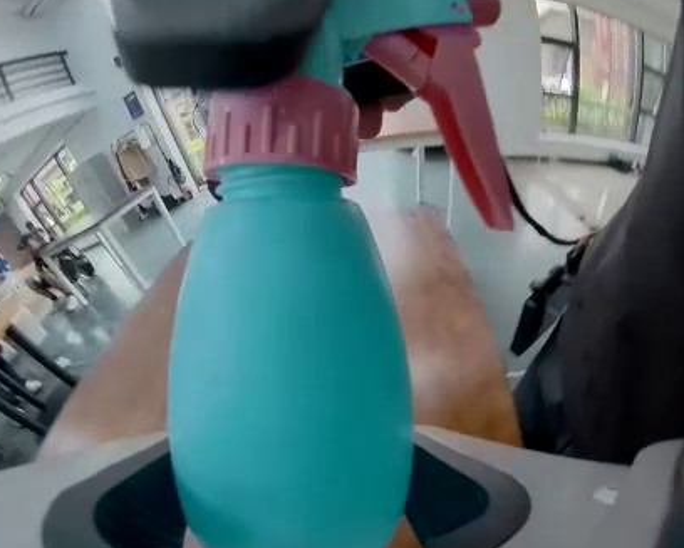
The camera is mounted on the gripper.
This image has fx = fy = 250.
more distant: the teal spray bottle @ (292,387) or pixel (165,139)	Pixel (165,139)
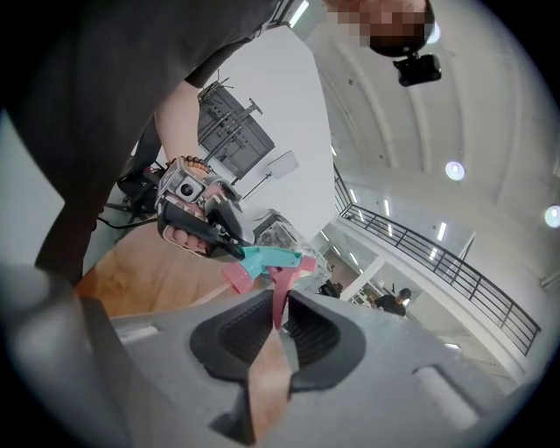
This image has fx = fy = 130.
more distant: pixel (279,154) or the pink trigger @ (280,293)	Pixel (279,154)
